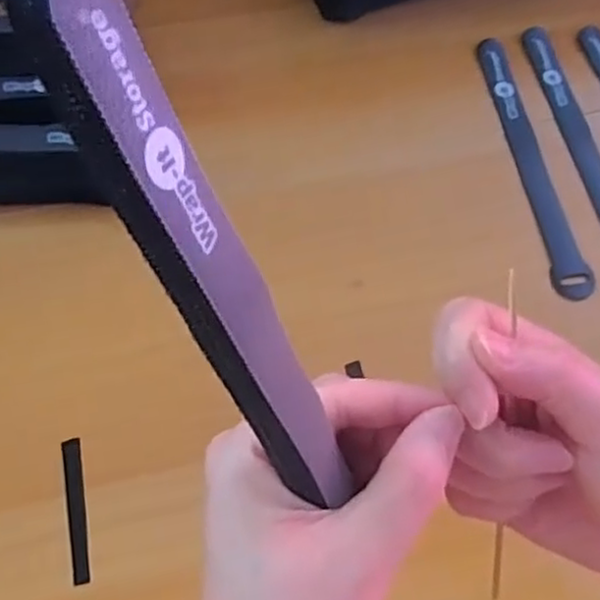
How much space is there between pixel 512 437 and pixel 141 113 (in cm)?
15.5

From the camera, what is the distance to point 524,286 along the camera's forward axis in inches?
18.03

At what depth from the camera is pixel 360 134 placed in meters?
0.494

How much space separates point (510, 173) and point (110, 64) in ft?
1.291

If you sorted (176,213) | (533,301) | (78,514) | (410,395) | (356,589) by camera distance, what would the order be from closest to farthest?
(176,213) → (356,589) → (410,395) → (78,514) → (533,301)

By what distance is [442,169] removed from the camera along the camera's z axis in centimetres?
48.2

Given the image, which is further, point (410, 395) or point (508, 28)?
point (508, 28)

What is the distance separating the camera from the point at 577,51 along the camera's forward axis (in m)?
0.528

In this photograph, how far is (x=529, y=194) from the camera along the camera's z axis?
473mm

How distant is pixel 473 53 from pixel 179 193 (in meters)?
0.433

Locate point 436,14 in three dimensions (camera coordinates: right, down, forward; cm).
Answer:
(10.5, -22.0, 52.8)

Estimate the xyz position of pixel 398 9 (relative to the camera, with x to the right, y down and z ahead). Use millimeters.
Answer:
(75, -223, 526)

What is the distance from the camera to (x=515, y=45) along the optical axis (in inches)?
20.55

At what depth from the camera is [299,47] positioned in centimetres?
51.1

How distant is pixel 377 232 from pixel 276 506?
302 millimetres

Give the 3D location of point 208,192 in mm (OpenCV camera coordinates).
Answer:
(-21, -25, 161)

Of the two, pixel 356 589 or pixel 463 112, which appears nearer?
pixel 356 589

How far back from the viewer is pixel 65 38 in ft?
0.394

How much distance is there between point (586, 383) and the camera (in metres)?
0.221

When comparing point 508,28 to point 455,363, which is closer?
point 455,363

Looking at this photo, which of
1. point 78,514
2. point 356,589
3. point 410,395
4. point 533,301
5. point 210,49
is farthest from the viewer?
point 210,49

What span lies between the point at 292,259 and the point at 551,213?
0.177 meters

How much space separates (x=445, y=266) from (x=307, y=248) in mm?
95
